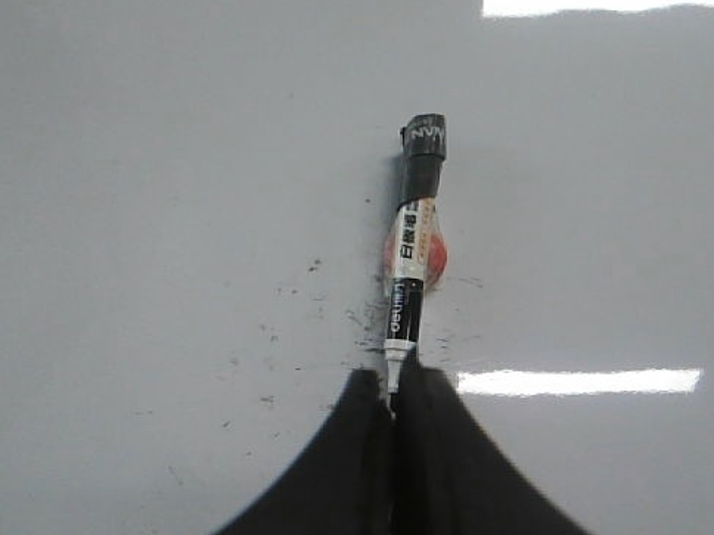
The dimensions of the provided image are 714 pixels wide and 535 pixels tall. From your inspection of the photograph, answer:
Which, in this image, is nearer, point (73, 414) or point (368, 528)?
point (368, 528)

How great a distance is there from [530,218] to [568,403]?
0.089m

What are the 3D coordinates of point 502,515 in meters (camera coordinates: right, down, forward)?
(0.016, 0.026, 0.077)

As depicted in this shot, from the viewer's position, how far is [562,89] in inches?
14.21

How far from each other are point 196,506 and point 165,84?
0.679 ft

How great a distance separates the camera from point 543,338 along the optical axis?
33.7 centimetres

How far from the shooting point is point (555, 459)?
1.067 feet

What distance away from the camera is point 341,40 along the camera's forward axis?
1.229 feet

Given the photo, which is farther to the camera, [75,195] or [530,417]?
[75,195]

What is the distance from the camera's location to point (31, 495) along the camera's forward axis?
0.339 metres

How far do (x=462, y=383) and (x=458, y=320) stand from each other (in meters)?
0.030

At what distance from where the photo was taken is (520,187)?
353 millimetres

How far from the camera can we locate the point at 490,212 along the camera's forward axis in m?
0.351

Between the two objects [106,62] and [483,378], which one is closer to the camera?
[483,378]

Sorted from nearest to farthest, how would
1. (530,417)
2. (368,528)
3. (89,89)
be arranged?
(368,528) → (530,417) → (89,89)

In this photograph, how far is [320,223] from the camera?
356mm

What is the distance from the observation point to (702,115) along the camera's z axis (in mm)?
353

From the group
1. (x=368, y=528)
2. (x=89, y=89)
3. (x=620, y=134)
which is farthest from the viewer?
(x=89, y=89)

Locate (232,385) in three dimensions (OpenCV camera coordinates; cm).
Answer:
(-5.8, 5.5, 34.3)

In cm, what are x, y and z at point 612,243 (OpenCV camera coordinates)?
(12.4, -1.1, 34.4)

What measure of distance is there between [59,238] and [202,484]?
13.8cm

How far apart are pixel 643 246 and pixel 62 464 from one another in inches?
11.37

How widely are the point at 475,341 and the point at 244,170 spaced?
14.2 centimetres
